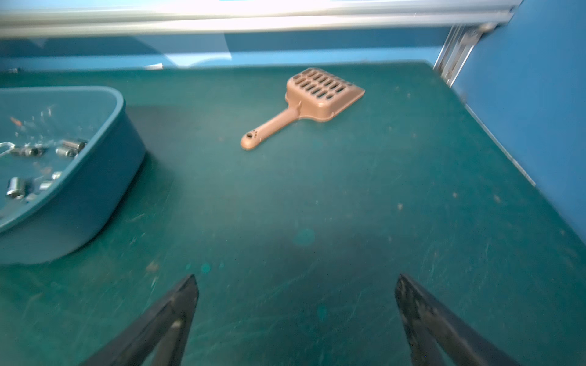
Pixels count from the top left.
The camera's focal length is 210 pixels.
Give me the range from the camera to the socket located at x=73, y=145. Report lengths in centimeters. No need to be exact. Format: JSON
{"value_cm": 26}
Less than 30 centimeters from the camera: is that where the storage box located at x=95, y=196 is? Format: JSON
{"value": true}
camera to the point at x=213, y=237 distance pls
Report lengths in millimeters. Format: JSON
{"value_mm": 191}
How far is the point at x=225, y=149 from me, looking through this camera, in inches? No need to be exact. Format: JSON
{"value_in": 10}
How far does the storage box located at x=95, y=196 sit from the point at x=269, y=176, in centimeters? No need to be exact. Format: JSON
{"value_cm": 16}
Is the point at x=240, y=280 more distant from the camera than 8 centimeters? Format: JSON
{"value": true}
